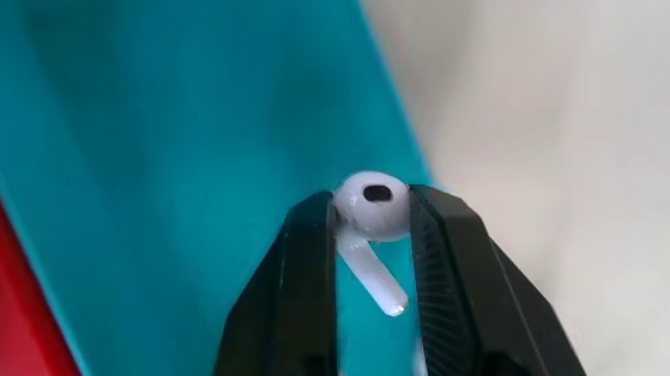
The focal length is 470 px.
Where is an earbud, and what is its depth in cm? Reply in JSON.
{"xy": [370, 201], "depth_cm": 9.7}
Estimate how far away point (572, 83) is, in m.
0.151
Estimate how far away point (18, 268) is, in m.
0.103
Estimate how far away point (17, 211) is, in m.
0.099
